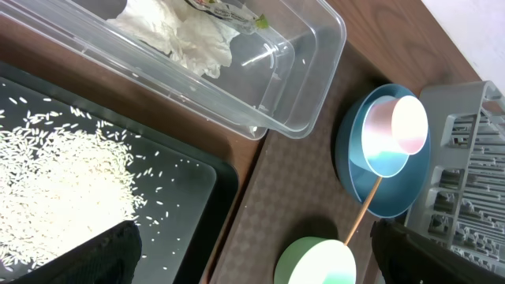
Getting the TCP in line with the white tissue @ column 183, row 31 takes 6.6cm to the left and 6.0cm up.
You point straight at the mint-green bowl @ column 316, row 260 after moving 9.2cm to the right and 24.7cm down.
In the gripper's forward direction, the gap from the tips to the blue plate @ column 400, row 188 measures 28.3cm.
The left/right displacement of the blue plate @ column 400, row 188 relative to the tool tip is 24.8cm to the right.
Along the gripper's pointing direction, the white tissue @ column 183, row 31 lies ahead of the fingertips by 19.0cm.
Seen from the wrist camera, the pink cup @ column 395, row 127 is offset from the fingertips by 17.7cm to the right.
In the gripper's forward direction, the gap from the tips to the pink cup @ column 395, row 127 measures 22.4cm.
